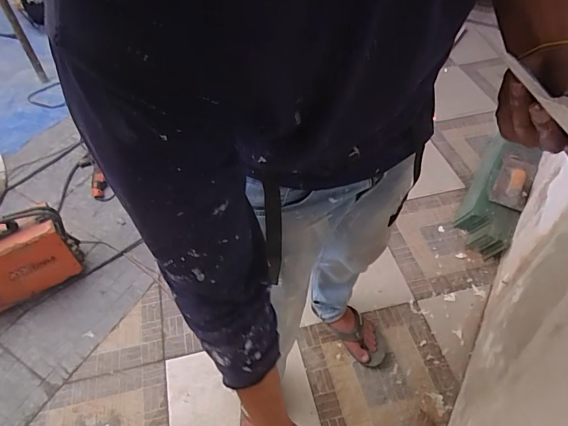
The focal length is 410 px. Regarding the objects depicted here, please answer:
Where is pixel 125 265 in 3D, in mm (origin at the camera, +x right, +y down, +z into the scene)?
(-553, 184, 1392)

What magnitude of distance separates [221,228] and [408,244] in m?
1.18

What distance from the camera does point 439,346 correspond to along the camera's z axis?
3.953ft

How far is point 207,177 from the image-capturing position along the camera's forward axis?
0.30m

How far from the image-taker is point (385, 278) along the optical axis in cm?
134.4

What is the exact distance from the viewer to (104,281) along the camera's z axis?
1.37 meters

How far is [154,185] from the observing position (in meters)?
0.27

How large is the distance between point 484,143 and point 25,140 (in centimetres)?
205.0

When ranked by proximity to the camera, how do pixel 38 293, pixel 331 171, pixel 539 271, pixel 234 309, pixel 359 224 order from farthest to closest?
pixel 38 293 > pixel 539 271 > pixel 359 224 > pixel 331 171 > pixel 234 309

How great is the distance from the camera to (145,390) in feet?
3.71

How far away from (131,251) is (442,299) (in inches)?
41.33

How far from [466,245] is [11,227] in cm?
145.9

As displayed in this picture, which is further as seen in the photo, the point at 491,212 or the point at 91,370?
the point at 491,212

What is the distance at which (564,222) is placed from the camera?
2.904ft

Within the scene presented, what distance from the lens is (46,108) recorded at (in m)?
2.10

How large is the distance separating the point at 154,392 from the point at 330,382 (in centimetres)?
49.3

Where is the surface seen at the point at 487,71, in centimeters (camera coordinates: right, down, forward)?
(93.5, -65.2, 193.3)

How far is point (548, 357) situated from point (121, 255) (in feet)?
4.10

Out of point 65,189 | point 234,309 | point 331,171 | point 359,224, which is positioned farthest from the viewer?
point 65,189

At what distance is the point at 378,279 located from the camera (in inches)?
52.83

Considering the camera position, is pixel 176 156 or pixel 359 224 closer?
pixel 176 156

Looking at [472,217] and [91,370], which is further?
[472,217]

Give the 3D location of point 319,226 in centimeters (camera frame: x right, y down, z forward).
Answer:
(5.3, 2.1, 61.8)
